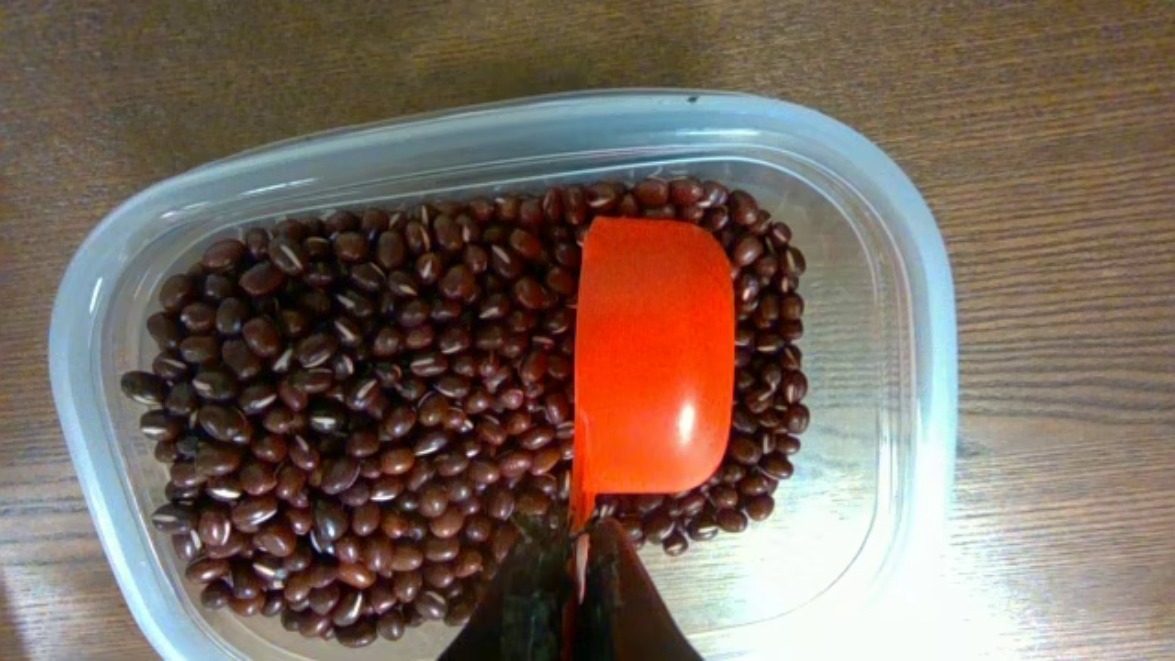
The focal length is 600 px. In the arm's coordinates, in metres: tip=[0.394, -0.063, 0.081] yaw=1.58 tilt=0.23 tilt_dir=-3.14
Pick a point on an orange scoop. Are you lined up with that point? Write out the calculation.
Orange scoop: pixel (654, 318)
Going straight down, the gripper lands at: (581, 486)
Gap right in the picture ≈ 0.013 m
Gap up in the picture ≈ 0.033 m
Picture right, in the arm's axes = (cos(yaw), sin(yaw)) = (cos(1.58), sin(1.58)) = (-0.009, 1.000)
Picture up, in the arm's axes = (-sin(yaw), cos(yaw)) = (-1.000, -0.009)
Move = gap right × picture right + gap up × picture up = 0.013 × (-0.009, 1.000) + 0.033 × (-1.000, -0.009) = (-0.033, 0.013) m
Target = tip + move = (0.394, -0.063) + (-0.033, 0.013) = (0.361, -0.050) m
Distance to move = √((-0.033)² + 0.013²) = 0.035 m
Lined up (within 0.02 m)? 0.035 ≥ 0.02, so no
